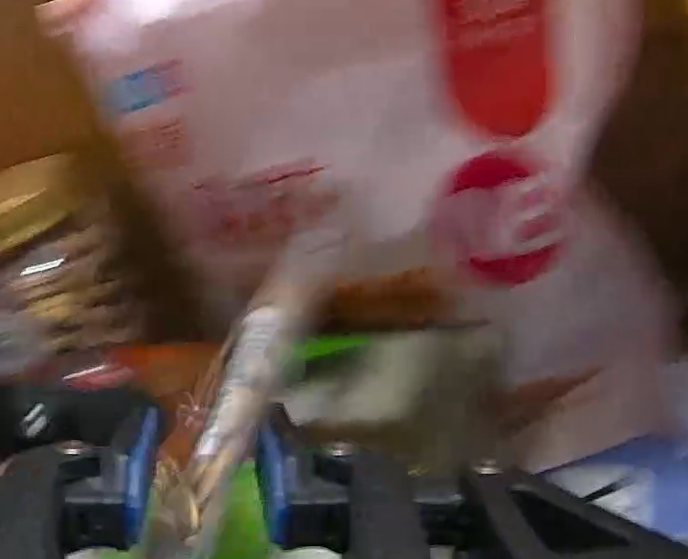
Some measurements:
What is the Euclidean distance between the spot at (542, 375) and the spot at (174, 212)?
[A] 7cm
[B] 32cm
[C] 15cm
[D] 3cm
C
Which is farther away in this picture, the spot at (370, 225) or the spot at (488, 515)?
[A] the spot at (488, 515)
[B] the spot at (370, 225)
B
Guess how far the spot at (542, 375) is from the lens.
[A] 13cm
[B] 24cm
B
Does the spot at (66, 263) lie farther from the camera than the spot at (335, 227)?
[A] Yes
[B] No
A
